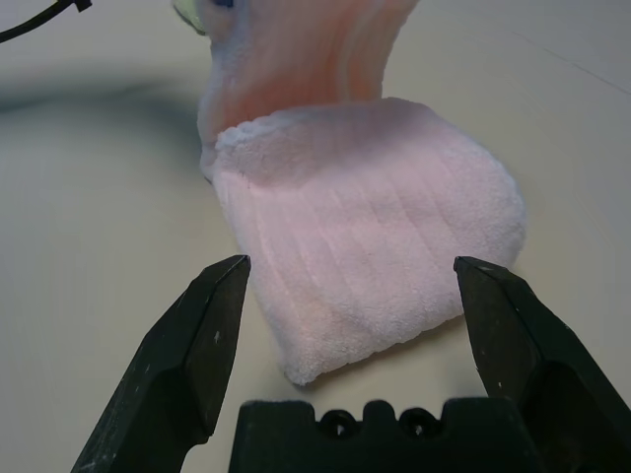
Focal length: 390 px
* **the point at (409, 155) depth estimate:** 8.2 inches
* **the point at (407, 302) ↔ the point at (339, 373) distance:** 1.8 inches
* **Euclidean distance the point at (486, 21) to the point at (404, 384):** 20.1 inches
* **estimated depth of the point at (404, 384):** 6.2 inches
* **greater camera distance (the point at (345, 138), the point at (584, 28)):** the point at (584, 28)
* **depth of the point at (339, 373):** 6.3 inches
* **relative depth the point at (486, 21) wrt the point at (407, 302):** 12.4 inches
